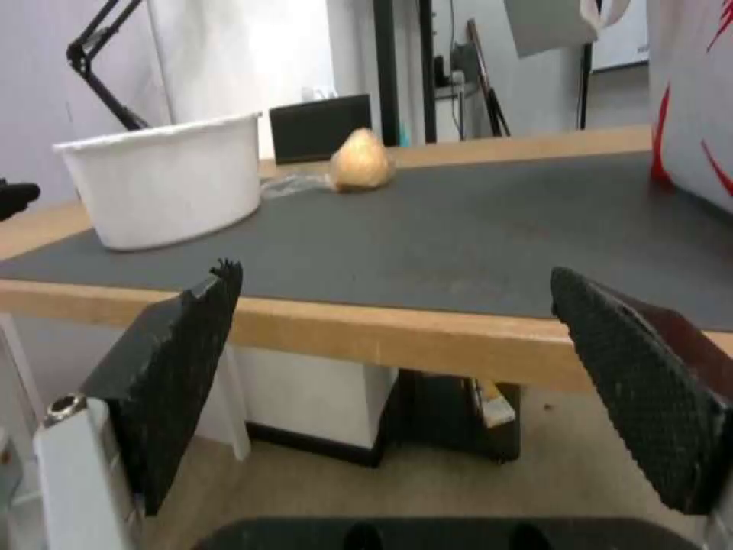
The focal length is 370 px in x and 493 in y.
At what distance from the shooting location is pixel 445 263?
0.300 m

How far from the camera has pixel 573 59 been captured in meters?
2.607

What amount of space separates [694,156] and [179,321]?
376mm

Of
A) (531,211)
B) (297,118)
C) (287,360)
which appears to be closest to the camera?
(531,211)

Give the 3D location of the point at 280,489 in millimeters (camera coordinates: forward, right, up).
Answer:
(1258, -301, -543)

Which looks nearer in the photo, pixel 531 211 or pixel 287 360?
pixel 531 211

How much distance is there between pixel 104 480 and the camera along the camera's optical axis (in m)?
0.062

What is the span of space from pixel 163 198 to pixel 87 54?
748mm

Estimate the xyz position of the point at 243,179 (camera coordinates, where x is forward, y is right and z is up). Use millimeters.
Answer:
(456, -154, 87)

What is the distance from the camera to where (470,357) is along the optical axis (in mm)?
220

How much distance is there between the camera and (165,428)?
8.4 centimetres

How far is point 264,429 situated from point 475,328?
1370 mm

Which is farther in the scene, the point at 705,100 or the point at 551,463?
the point at 551,463

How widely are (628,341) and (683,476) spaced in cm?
2.4

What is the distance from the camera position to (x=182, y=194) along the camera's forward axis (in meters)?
0.398

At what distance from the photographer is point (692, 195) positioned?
0.347 meters

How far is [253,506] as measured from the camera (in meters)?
1.213

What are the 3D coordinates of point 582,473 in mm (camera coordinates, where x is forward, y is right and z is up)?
(1122, 642, -451)

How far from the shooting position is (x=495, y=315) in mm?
227

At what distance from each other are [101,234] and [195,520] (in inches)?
40.57

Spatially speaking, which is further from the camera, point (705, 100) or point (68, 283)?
point (68, 283)

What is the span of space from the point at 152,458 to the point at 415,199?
16.26 inches

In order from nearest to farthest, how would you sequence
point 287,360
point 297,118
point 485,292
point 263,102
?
point 485,292 < point 297,118 < point 263,102 < point 287,360
